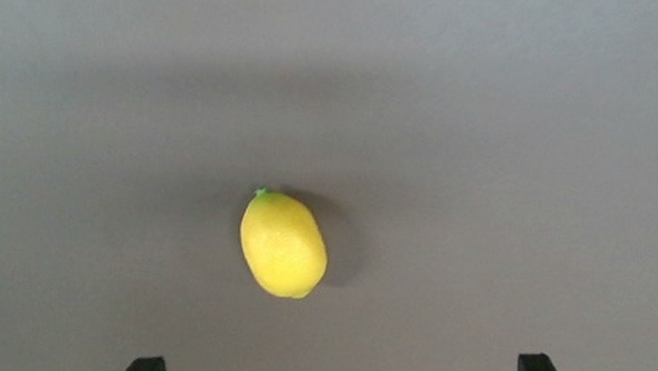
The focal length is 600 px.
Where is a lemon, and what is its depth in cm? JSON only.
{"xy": [282, 240], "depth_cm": 45.1}
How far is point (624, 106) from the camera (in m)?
0.477
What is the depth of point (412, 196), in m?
0.500
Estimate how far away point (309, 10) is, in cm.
47.4
